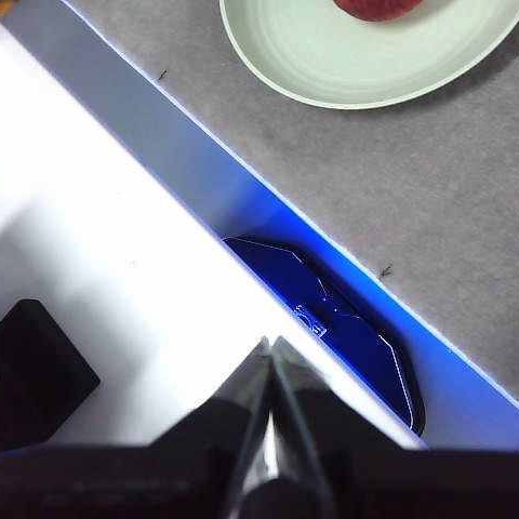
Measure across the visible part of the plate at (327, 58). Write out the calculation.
Physical size ≈ 15.3 cm
Opposite edges: (238, 54), (487, 54)
Size in the image = 487 − 238 = 249 px
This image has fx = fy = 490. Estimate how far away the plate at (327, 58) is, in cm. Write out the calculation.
Distance = focal length × physical size / size in the image = 490 × 15.3 / 249 = 30.1 cm
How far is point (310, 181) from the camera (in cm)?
32.0
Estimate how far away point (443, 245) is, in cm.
28.9
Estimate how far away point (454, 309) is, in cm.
28.3
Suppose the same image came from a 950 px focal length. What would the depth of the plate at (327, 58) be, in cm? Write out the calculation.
Distance = focal length × physical size / size in the image = 950 × 15.3 / 249 = 58.4 cm
